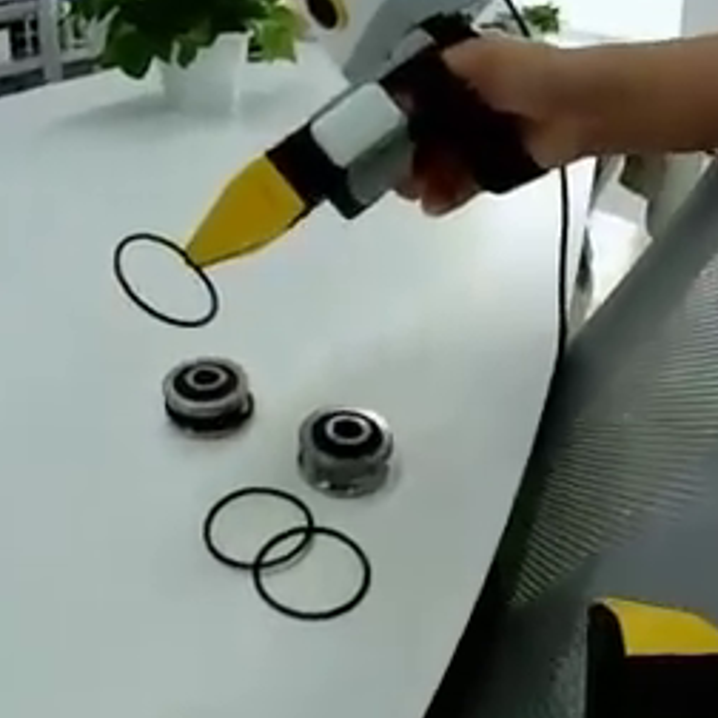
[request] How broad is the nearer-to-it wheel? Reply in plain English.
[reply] The width across the nearer-to-it wheel works out to 0.042 metres.
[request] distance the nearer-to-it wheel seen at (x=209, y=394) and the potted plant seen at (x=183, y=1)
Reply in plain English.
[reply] distance from the nearer-to-it wheel to the potted plant is roughly 0.733 metres
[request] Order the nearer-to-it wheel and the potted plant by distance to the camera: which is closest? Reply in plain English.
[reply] Between the nearer-to-it wheel and the potted plant, the one more in the foreground is the nearer-to-it wheel.
